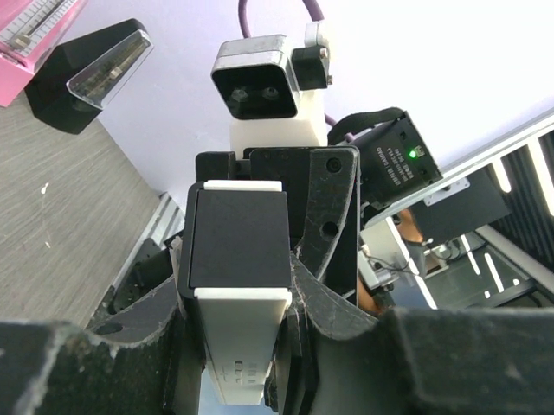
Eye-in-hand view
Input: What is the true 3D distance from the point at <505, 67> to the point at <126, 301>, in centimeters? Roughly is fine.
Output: 83 cm
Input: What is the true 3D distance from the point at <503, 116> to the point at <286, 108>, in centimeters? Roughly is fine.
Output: 78 cm
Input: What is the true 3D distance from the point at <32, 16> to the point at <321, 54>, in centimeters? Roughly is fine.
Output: 41 cm
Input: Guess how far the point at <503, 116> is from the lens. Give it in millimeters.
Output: 822 mm
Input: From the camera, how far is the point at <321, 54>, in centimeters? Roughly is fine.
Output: 20 cm
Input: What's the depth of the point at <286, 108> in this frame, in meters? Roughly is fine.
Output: 0.21 m
